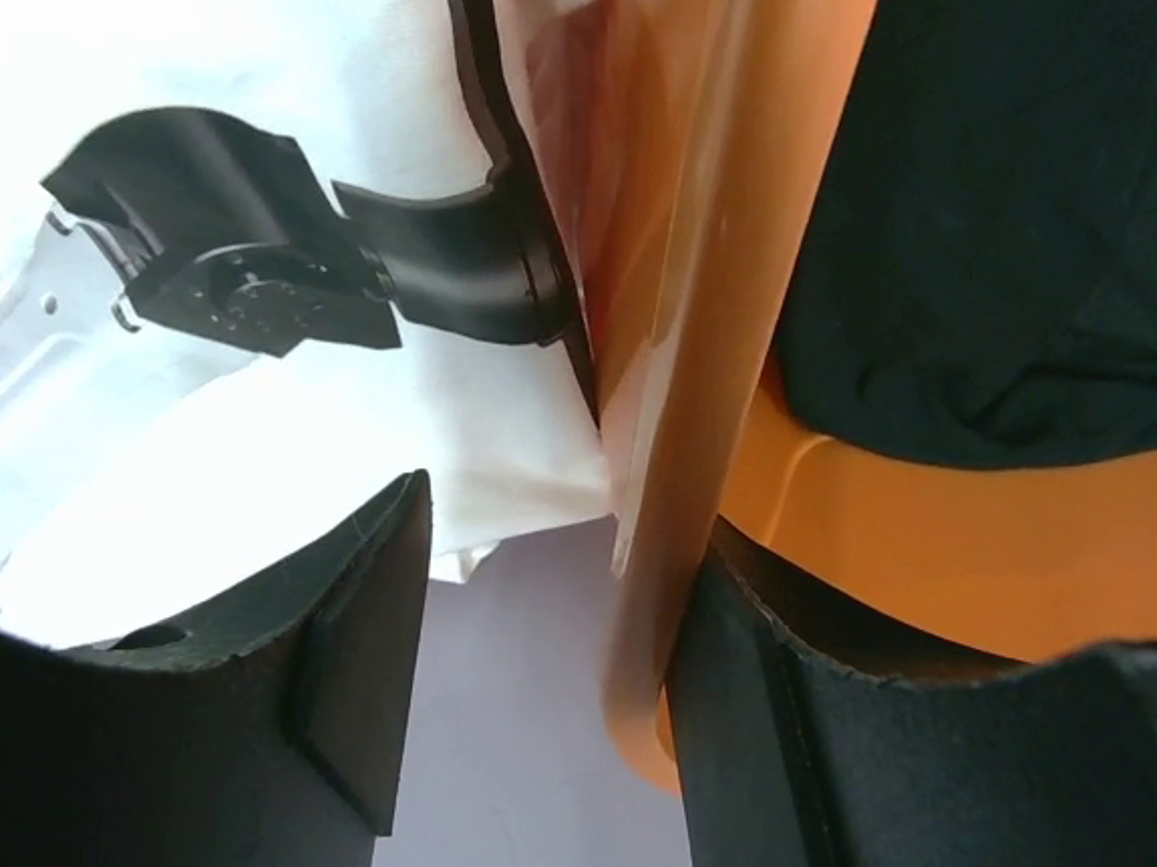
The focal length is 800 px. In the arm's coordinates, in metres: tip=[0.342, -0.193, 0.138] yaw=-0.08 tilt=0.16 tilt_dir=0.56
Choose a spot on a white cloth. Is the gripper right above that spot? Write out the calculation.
White cloth: at (49, 21)
Going straight down, the gripper lands at: (517, 384)
Error right in the image ≈ -0.066 m
Error up in the image ≈ 0.077 m
Image right, in the arm's axes = (cos(yaw), sin(yaw)) = (cos(-0.08), sin(-0.08)) = (0.997, -0.080)
Image up, in the arm's axes = (-sin(yaw), cos(yaw)) = (0.080, 0.997)
Move = error right · image right + error up · image up = -0.066 · (0.997, -0.080) + 0.077 · (0.080, 0.997) = (-0.060, 0.082) m
Target = tip + move = (0.342, -0.193) + (-0.060, 0.082) = (0.282, -0.111) m
Length of the move = √((-0.060)² + 0.082²) = 0.102 m
Lined up (within 0.02 m)? 0.102 ≥ 0.02, so no
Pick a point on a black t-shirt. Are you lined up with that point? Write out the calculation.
Black t-shirt: at (974, 322)
Going straight down, the gripper lands at: (517, 384)
Error right in the image ≈ 0.141 m
Error up in the image ≈ -0.032 m, ignoring height (the point only appears above the landing spot because of the viewpoint)
Image right, in the arm's axes = (cos(yaw), sin(yaw)) = (cos(-0.08), sin(-0.08)) = (0.997, -0.080)
Image up, in the arm's axes = (-sin(yaw), cos(yaw)) = (0.080, 0.997)
Move = error right · image right + error up · image up = 0.141 · (0.997, -0.080) + (-0.032) · (0.080, 0.997) = (0.138, -0.043) m
Target = tip + move = (0.342, -0.193) + (0.138, -0.043) = (0.480, -0.236) m
Length of the move = √(0.138² + (-0.043)²) = 0.145 m
Lined up (within 0.02 m)? 0.145 ≥ 0.02, so no
